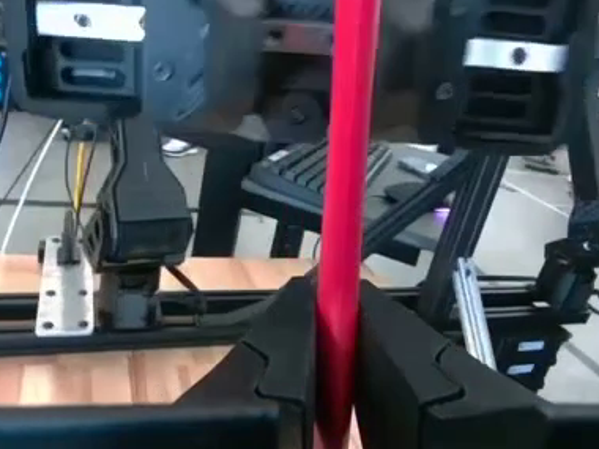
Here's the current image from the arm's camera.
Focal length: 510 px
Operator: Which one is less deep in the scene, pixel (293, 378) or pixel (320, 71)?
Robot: Pixel (293, 378).
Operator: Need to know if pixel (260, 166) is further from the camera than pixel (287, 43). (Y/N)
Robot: Y.
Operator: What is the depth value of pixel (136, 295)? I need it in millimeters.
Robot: Approximately 478 millimetres.
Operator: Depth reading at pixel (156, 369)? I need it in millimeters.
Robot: Approximately 473 millimetres.
